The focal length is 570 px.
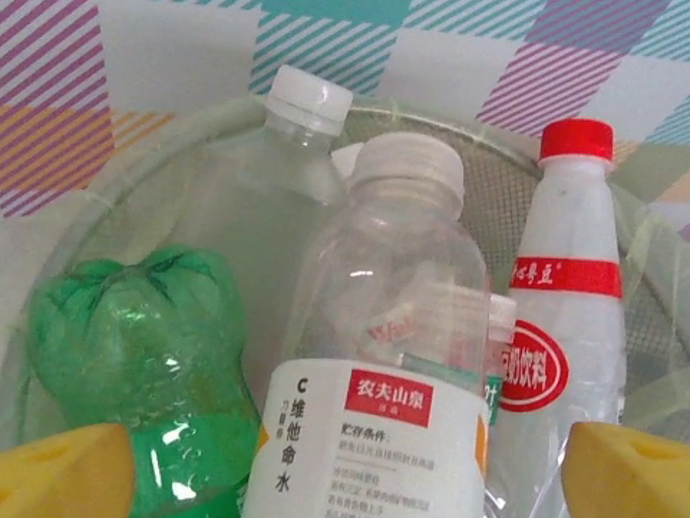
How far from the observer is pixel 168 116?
0.375m

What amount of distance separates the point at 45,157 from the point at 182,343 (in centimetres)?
29.5

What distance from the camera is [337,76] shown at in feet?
1.213

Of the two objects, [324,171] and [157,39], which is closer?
[324,171]

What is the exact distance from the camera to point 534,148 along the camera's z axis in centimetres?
26.3

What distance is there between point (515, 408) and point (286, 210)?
11.9 cm

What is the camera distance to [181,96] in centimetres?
36.1

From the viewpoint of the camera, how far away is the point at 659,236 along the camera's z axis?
24.9cm

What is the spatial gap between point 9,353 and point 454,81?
0.325 meters

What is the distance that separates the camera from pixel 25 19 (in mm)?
296

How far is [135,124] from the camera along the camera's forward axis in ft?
1.236

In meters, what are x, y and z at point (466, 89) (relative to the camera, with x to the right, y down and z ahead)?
(0.087, -0.121, 0.399)

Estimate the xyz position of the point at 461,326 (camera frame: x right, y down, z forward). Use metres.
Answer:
(0.033, 0.019, 0.160)

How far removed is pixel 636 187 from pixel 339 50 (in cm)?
36.6

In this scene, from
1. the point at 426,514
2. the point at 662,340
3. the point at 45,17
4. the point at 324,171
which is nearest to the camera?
the point at 426,514

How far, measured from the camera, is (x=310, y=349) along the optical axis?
16.0 centimetres

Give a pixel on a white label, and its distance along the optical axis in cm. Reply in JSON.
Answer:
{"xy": [380, 385], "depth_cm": 14.6}

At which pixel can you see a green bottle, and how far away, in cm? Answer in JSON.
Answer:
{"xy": [138, 370], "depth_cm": 15.8}

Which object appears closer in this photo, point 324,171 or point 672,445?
point 672,445
